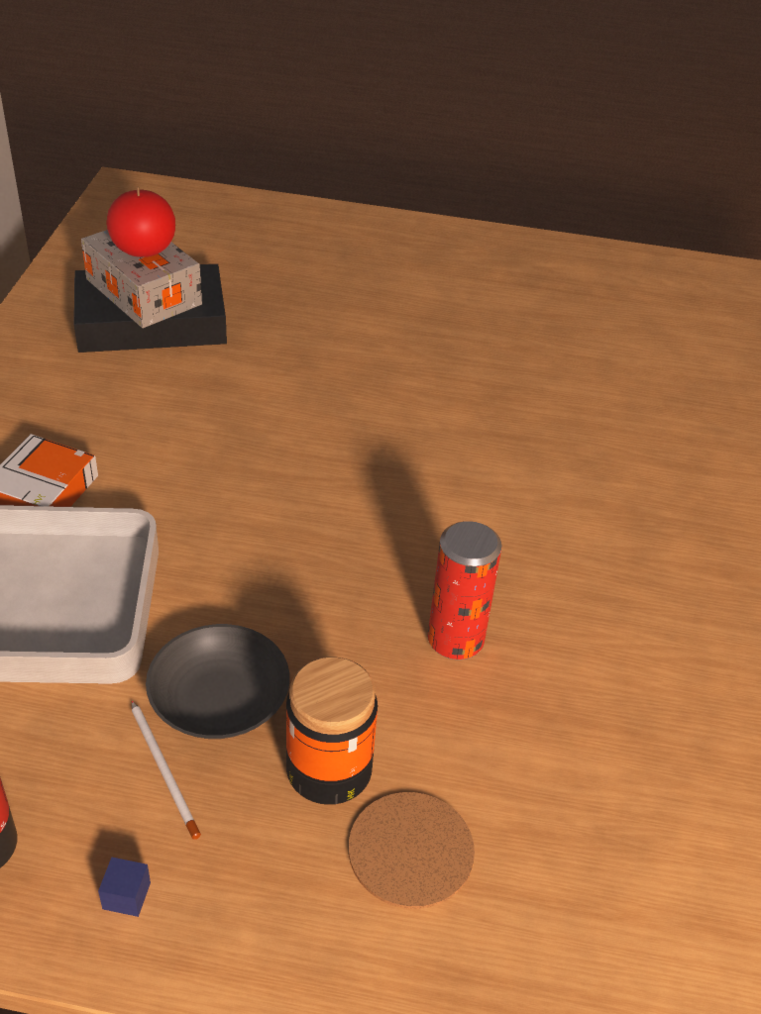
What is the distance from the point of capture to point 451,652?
1063 mm

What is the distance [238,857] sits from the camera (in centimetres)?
92.1

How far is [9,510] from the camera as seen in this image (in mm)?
1132

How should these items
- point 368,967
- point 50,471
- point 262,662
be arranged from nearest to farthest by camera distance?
point 368,967
point 262,662
point 50,471

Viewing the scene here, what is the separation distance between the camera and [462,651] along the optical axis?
1061mm

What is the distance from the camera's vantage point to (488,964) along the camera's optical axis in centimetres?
86.9

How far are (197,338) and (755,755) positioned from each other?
2.547ft

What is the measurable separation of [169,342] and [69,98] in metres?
2.594

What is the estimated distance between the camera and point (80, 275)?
4.641 ft

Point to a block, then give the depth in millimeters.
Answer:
(124, 886), 868 millimeters

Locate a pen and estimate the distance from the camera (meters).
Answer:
[165,772], 0.963 meters

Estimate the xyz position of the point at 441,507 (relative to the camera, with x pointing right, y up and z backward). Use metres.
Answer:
(0.063, -0.001, -1.219)

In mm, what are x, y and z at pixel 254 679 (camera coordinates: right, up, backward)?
(-112, -153, -1040)

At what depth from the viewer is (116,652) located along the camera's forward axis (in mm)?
1015

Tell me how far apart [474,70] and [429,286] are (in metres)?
2.716

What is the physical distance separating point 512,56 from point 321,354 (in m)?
3.026

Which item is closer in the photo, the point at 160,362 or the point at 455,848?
the point at 455,848

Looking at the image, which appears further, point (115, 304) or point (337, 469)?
point (115, 304)

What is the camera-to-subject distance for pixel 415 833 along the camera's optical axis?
94.0 centimetres
